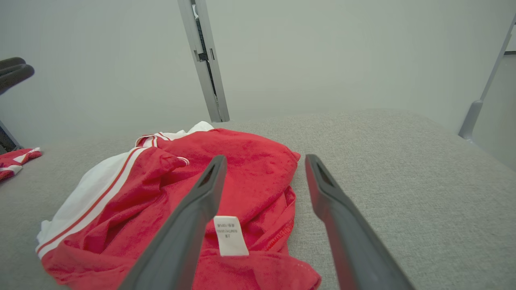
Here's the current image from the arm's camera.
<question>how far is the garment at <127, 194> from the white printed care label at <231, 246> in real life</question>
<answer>6 in</answer>
